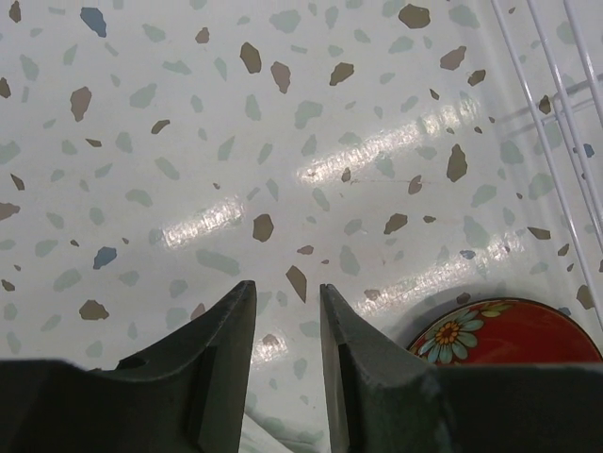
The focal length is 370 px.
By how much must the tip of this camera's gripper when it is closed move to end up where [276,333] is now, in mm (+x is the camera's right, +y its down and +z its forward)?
(-14, 49, 110)

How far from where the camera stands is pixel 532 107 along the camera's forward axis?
252 millimetres

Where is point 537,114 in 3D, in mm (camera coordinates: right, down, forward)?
(159, -79, 251)

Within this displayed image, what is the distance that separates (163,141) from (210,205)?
0.053 m

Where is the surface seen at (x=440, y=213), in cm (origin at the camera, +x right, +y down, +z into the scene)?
(9.3, -1.1, 25.6)

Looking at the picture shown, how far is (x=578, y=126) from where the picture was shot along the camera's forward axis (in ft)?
0.834

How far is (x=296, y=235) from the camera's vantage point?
0.253 m

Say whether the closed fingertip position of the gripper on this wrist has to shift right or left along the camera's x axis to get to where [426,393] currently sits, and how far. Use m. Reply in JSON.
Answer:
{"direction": "right", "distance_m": 0.019}

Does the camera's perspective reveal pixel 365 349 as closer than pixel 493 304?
Yes

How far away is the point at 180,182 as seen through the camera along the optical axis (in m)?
0.247

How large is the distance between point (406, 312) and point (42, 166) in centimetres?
26.7

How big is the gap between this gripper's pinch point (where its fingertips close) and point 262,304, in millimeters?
114

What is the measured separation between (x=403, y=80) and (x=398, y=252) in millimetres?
117

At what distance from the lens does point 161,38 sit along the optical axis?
0.238m

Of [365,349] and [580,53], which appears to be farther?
[580,53]

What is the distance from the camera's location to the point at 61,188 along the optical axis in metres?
0.244

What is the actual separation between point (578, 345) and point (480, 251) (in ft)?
0.296

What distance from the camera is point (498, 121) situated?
0.826 ft

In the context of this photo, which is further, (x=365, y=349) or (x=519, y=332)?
(x=519, y=332)

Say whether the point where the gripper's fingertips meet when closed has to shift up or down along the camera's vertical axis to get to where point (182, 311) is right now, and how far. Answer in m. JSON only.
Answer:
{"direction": "down", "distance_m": 0.033}

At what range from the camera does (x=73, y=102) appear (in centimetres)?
24.0

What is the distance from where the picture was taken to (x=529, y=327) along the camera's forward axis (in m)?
0.251

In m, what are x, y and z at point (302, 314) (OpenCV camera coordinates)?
(-0.003, 0.060, 0.258)

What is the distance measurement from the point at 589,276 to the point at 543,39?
169 mm

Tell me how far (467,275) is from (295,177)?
0.140m
